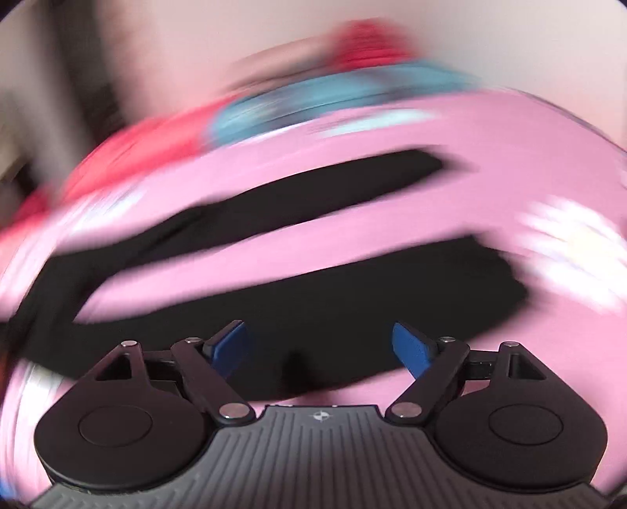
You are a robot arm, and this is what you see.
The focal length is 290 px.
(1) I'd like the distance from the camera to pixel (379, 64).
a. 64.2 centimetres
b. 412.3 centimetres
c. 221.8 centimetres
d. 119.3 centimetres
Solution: d
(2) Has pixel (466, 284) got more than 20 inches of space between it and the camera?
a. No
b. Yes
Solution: a
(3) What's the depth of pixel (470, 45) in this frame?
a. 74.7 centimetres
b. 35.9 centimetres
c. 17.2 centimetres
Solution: a
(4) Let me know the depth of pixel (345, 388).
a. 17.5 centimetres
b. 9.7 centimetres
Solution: a
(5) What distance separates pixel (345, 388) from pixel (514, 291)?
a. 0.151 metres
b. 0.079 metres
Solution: a
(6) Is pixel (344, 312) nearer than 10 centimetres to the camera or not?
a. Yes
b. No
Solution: b
